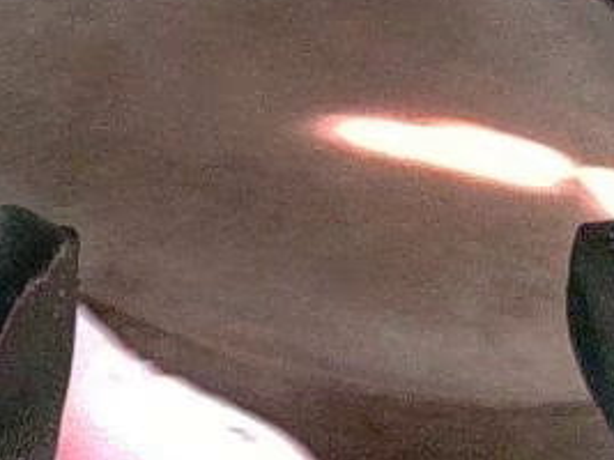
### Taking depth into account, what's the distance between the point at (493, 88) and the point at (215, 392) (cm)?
29.6 cm

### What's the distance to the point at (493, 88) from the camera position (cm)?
68.6 cm

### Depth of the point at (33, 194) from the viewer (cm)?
60.9 cm

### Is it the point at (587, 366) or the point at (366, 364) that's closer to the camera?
the point at (587, 366)

